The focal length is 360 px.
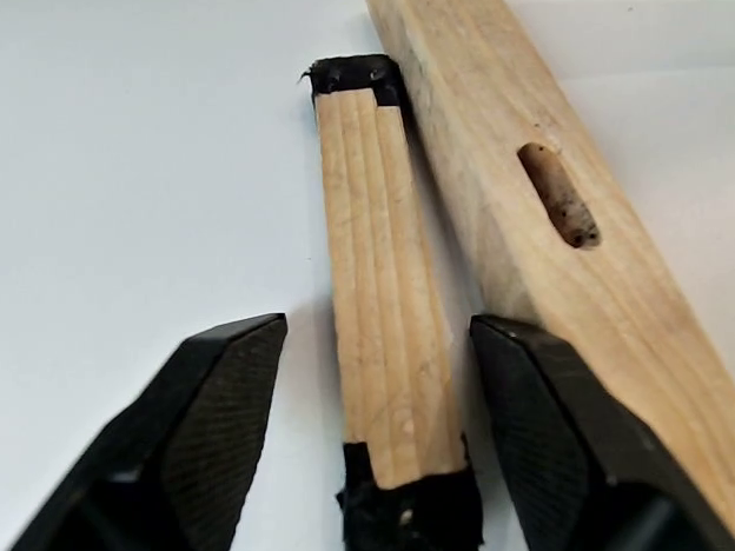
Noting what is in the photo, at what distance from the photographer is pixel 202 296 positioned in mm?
112

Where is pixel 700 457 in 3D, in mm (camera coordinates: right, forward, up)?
(67, 67, -36)

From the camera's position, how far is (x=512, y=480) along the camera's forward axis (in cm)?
7.3

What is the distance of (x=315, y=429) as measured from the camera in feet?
0.316

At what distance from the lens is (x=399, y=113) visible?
4.75 inches

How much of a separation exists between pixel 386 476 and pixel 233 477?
3.1 cm

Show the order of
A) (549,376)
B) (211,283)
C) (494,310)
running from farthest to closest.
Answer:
(211,283), (494,310), (549,376)

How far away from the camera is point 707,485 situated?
64 millimetres

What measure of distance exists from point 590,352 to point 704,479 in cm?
3.1

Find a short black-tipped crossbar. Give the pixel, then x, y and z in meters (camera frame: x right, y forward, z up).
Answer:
(379, 299), at (0.003, 0.093, -0.006)

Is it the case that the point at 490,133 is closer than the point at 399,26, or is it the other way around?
the point at 490,133

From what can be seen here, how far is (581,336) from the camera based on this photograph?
0.077 meters

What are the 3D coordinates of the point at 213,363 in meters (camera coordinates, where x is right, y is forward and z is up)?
(-0.027, 0.063, -0.016)

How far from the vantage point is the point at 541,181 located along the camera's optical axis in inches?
3.99

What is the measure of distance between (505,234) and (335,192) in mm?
51

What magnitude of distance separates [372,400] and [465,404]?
0.035 meters

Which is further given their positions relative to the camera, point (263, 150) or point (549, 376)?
point (263, 150)

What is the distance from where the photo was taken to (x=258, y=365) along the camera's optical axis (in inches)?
3.12
